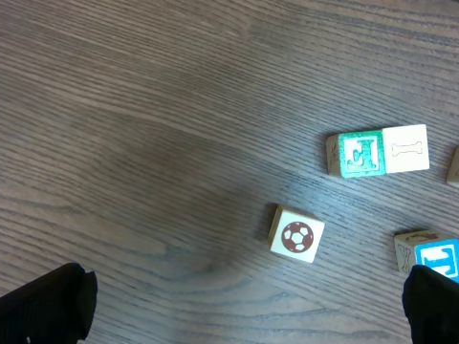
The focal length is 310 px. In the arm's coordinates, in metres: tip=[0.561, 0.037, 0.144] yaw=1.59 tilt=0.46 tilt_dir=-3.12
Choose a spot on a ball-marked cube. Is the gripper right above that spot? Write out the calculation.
Ball-marked cube: at (295, 235)
Going straight down, the gripper lands at: (236, 216)
Gap right in the picture ≈ 0.040 m
Gap up in the picture ≈ -0.008 m
Picture right, in the arm's axes = (cos(yaw), sin(yaw)) = (cos(1.59), sin(1.59)) = (-0.019, 1.000)
Picture up, in the arm's axes = (-sin(yaw), cos(yaw)) = (-1.000, -0.019)
Move = gap right · picture right + gap up · picture up = 0.040 · (-0.019, 1.000) + (-0.008) · (-1.000, -0.019) = (0.007, 0.040) m
New position = tip + move = (0.561, 0.037) + (0.007, 0.040) = (0.568, 0.077) m
Length of the move = √(0.007² + 0.040²) = 0.041 m
Lined up (within 0.02 m)? 0.041 ≥ 0.02, so no
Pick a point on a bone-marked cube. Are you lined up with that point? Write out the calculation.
Bone-marked cube: at (407, 150)
Going straight down, the gripper lands at: (236, 216)
Gap right in the picture ≈ 0.116 m
Gap up in the picture ≈ 0.051 m
Picture right, in the arm's axes = (cos(yaw), sin(yaw)) = (cos(1.59), sin(1.59)) = (-0.019, 1.000)
Picture up, in the arm's axes = (-sin(yaw), cos(yaw)) = (-1.000, -0.019)
Move = gap right · picture right + gap up · picture up = 0.116 · (-0.019, 1.000) + 0.051 · (-1.000, -0.019) = (-0.053, 0.115) m
New position = tip + move = (0.561, 0.037) + (-0.053, 0.115) = (0.508, 0.152) m
Length of the move = √((-0.053)² + 0.115²) = 0.127 m
Lined up (within 0.02 m)? 0.127 ≥ 0.02, so no
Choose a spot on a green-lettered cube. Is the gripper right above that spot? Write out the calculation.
Green-lettered cube: at (359, 154)
Going straight down, the gripper lands at: (236, 216)
Gap right in the picture ≈ 0.083 m
Gap up in the picture ≈ 0.047 m
Picture right, in the arm's axes = (cos(yaw), sin(yaw)) = (cos(1.59), sin(1.59)) = (-0.019, 1.000)
Picture up, in the arm's axes = (-sin(yaw), cos(yaw)) = (-1.000, -0.019)
Move = gap right · picture right + gap up · picture up = 0.083 · (-0.019, 1.000) + 0.047 · (-1.000, -0.019) = (-0.049, 0.082) m
New position = tip + move = (0.561, 0.037) + (-0.049, 0.082) = (0.512, 0.119) m
Length of the move = √((-0.049)² + 0.082²) = 0.096 m
Lined up (within 0.02 m)? 0.096 ≥ 0.02, so no
